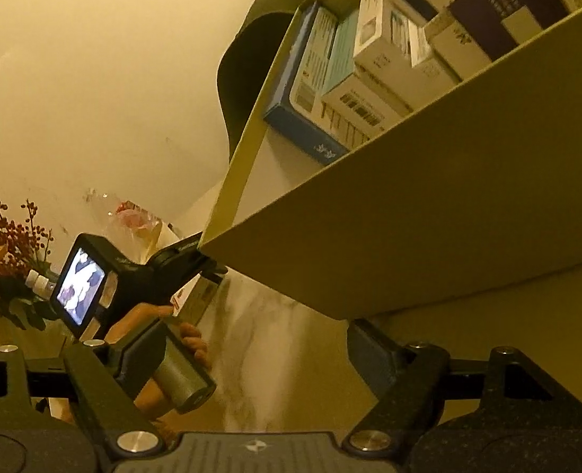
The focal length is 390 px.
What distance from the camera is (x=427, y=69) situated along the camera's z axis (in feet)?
0.83

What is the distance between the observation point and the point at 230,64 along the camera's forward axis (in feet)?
3.38

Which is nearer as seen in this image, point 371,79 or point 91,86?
point 371,79

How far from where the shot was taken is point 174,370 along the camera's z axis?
0.27 m

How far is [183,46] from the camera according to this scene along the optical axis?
1.21 m

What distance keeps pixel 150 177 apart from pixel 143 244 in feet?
1.14

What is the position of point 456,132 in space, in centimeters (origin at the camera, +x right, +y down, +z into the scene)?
(5.1, -3.2, 11.3)

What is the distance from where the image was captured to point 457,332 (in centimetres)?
19.7

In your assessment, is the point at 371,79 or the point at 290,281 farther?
the point at 371,79

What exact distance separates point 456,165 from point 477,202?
0.073 feet

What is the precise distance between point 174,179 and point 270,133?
0.81 metres

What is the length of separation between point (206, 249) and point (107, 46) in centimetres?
110.9

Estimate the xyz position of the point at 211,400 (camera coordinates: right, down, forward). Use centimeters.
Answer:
(-7.6, 16.2, 36.5)

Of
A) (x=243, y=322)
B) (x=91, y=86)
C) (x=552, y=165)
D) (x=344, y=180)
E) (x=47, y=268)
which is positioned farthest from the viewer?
(x=91, y=86)

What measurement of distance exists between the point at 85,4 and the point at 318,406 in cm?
133.1

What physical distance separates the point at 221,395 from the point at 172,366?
102mm

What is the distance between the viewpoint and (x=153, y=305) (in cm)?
33.9

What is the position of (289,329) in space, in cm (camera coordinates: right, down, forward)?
(0.0, 7.7, 32.7)

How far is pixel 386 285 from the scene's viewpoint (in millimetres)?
213

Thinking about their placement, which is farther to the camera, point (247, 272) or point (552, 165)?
point (247, 272)

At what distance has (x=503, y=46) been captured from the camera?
20.6cm

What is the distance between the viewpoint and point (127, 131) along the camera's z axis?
0.99 metres

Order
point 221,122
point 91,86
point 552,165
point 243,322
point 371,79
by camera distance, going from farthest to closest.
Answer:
1. point 221,122
2. point 91,86
3. point 243,322
4. point 371,79
5. point 552,165
